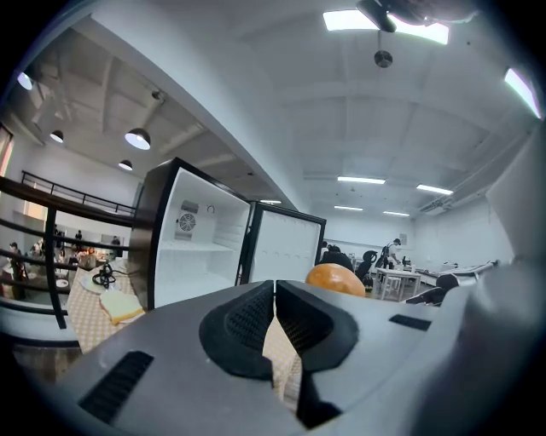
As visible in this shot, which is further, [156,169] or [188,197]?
[188,197]

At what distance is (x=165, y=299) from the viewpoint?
11.38 inches

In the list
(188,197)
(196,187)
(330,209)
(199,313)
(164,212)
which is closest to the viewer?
(199,313)

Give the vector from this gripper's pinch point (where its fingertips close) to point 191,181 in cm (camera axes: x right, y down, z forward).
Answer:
(-30.1, -18.2, 29.7)

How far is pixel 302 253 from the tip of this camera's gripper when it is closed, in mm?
588

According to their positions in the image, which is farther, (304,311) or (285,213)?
(285,213)

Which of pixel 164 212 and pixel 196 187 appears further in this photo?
pixel 196 187

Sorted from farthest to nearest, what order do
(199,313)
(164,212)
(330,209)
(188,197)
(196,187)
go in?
(330,209) > (188,197) > (196,187) > (164,212) > (199,313)

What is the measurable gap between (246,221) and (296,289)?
0.53 meters

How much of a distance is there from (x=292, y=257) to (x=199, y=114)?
182.9 centimetres

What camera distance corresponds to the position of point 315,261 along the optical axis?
26.74 inches

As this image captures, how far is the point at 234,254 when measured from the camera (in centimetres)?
57.9

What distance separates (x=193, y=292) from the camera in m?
0.42

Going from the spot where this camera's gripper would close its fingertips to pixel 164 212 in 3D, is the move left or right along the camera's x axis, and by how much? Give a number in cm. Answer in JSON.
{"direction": "left", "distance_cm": 32.5}

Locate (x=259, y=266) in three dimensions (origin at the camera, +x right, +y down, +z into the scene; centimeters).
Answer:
(-6.4, 23.5, 58.5)

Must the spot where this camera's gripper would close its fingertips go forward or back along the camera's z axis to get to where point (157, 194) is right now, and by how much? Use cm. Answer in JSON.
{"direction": "forward", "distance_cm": 19.9}

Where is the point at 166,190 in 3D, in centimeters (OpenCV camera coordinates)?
(-31.2, -8.0, 31.0)

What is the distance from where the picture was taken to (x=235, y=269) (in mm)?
568

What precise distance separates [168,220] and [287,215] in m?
0.57

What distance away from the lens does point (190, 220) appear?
592mm

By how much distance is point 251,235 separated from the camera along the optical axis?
0.60 meters

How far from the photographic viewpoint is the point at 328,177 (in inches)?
133.18

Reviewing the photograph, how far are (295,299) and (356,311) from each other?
0.132 ft

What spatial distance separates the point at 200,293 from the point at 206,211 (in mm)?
420

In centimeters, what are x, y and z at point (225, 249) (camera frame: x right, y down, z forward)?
(-21.3, 14.6, 54.7)

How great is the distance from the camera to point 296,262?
644 millimetres

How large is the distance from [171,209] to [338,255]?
197.5 centimetres
